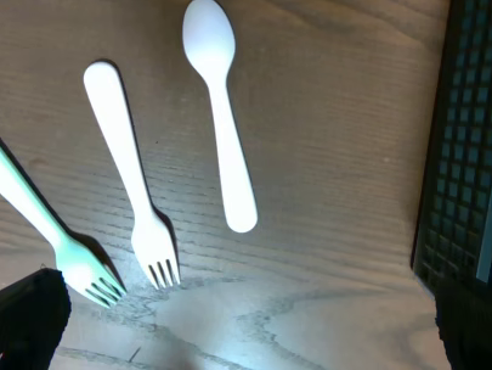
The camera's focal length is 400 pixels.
the white spoon near (209, 37) alignment move from the gripper's centerline	2.4 cm left, 2.6 cm up
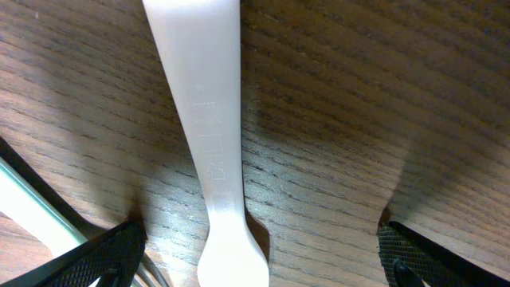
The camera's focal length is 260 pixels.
the white spoon near (194, 25) alignment move from the gripper's centerline	1.4 cm left, 7.1 cm up
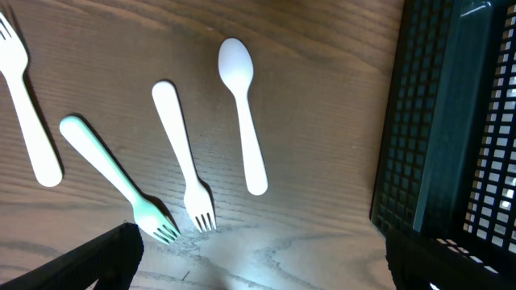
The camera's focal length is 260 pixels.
the white spoon near (235, 63) alignment move from the gripper's centerline	2.4 cm left, 3.2 cm up
